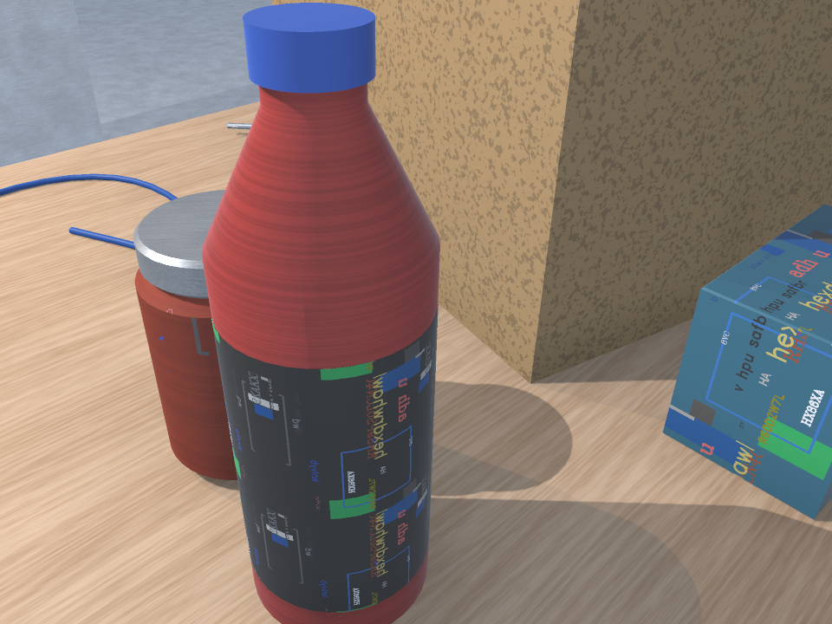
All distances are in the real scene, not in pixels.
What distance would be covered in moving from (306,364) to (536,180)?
167 mm

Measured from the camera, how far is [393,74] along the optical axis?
15.58 inches

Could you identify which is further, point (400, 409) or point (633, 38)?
point (633, 38)

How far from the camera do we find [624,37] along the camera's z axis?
0.944ft

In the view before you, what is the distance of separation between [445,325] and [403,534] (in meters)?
0.183

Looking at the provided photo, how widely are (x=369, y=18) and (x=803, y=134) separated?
30.1 centimetres

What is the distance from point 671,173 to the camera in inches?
13.51

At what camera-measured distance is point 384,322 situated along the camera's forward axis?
18.6 cm

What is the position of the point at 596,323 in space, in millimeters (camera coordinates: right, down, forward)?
(89, 6, 369)

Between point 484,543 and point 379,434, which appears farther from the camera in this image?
point 484,543

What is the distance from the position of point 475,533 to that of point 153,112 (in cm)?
260.1

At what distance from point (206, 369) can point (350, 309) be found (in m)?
0.111

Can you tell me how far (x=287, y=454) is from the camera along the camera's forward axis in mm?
205

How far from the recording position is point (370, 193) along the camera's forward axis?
0.585 ft

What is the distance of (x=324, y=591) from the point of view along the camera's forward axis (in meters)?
0.235

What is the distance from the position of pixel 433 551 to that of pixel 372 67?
182 millimetres

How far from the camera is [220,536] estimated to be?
11.22 inches

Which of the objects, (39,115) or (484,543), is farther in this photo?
(39,115)

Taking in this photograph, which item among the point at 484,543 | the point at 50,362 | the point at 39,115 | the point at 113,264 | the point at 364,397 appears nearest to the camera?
the point at 364,397

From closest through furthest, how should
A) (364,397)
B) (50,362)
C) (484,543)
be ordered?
(364,397)
(484,543)
(50,362)

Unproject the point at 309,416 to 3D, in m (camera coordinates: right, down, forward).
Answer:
(-0.028, 0.027, 0.195)

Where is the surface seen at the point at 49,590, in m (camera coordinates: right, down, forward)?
(-0.129, 0.098, 0.264)

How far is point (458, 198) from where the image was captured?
1.227 ft
